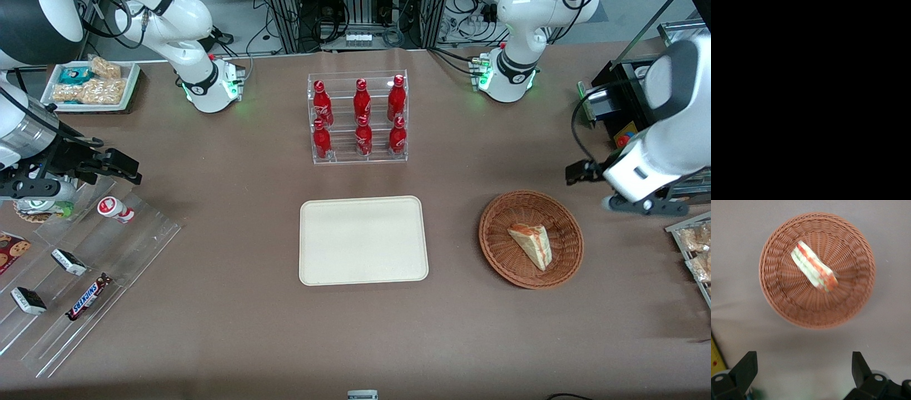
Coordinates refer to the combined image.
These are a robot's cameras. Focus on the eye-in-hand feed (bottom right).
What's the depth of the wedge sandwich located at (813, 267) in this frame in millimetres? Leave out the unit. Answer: 354
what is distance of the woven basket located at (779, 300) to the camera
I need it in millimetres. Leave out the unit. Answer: 456
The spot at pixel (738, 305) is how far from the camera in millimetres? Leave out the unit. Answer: 506
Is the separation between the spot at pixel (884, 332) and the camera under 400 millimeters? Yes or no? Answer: no
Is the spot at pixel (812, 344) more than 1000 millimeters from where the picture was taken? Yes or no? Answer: no
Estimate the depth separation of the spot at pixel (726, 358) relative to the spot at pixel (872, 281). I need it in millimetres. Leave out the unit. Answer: 170
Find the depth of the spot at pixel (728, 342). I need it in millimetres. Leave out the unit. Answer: 550
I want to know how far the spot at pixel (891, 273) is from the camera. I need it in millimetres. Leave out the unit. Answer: 448
